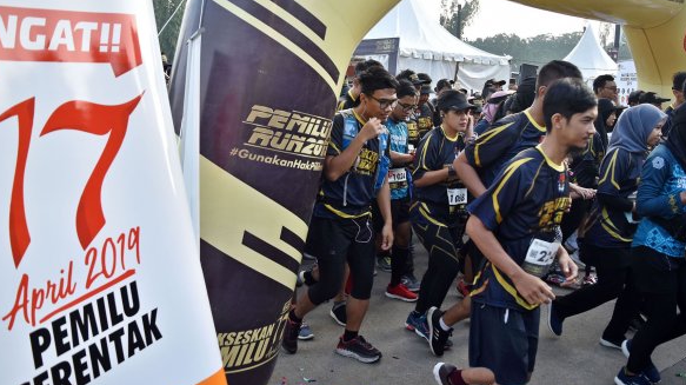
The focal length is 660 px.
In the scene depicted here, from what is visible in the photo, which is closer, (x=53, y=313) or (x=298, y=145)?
(x=53, y=313)

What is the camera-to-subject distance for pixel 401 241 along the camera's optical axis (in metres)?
5.58

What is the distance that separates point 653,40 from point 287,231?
15.4 feet

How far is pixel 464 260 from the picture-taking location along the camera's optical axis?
5701mm

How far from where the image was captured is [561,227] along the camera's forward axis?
663 cm

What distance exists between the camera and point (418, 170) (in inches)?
196

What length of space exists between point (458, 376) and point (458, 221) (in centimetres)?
189

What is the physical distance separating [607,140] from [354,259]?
3.58 m

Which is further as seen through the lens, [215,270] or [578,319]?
[578,319]

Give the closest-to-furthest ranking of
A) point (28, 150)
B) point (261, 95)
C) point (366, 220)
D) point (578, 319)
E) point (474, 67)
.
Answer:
1. point (28, 150)
2. point (261, 95)
3. point (366, 220)
4. point (578, 319)
5. point (474, 67)

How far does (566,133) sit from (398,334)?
2.34m

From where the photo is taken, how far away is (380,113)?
3959 millimetres

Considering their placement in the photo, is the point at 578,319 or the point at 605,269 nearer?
the point at 605,269

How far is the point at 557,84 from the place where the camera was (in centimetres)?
294

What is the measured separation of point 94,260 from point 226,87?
1.47 m

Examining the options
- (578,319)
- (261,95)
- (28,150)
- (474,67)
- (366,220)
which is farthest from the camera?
(474,67)

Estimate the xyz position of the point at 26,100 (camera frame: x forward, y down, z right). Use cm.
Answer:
(119, -17, -58)

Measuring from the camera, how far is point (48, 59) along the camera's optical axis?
4.00ft

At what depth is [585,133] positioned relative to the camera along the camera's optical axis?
287cm

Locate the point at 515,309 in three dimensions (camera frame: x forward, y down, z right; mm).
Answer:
(2929, 520, 773)

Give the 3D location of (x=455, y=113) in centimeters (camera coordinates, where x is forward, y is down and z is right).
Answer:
(500, -60, 86)

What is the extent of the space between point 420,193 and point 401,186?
2.49 ft

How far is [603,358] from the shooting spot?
4.48 m
